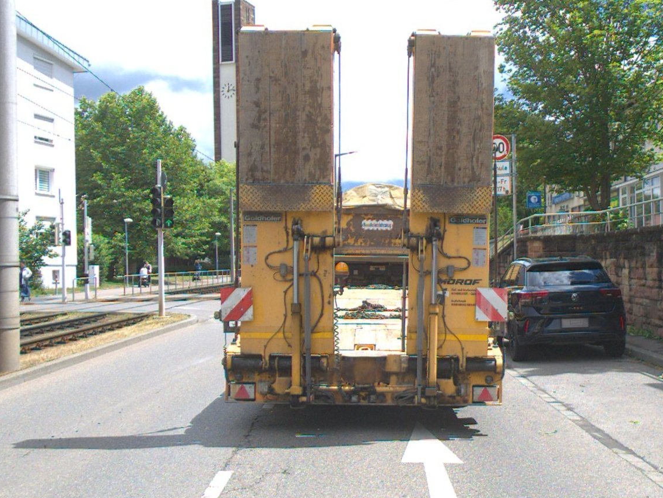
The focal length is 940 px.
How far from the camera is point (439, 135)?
27.1 feet

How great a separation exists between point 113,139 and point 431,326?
5925cm

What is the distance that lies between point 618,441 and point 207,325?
52.3ft

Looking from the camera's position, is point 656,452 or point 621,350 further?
point 621,350

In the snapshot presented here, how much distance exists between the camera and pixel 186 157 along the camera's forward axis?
6615 cm

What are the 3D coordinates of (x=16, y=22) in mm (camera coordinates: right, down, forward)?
(-4344, -2974, 13331)

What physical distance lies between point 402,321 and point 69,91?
4840 centimetres

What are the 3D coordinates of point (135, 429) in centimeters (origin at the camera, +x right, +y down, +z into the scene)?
(-181, 159, 882)

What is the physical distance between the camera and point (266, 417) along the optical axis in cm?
933

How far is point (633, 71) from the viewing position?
27.1 metres

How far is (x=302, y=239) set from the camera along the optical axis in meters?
8.34

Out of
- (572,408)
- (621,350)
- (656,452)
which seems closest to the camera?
(656,452)

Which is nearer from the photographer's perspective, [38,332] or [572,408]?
[572,408]

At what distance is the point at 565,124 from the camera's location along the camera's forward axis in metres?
26.1

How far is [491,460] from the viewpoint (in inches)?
310

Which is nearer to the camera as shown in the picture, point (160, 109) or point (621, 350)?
point (621, 350)

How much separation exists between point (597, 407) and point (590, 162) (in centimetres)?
1718

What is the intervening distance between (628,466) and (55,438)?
4890 mm

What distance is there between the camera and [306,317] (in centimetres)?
833

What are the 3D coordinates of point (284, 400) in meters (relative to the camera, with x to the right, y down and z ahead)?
(-0.43, 1.31, 8.61)

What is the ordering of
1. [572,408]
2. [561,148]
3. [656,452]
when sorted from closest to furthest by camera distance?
[656,452] < [572,408] < [561,148]

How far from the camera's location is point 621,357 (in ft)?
47.2

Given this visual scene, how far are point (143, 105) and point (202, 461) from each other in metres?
60.5
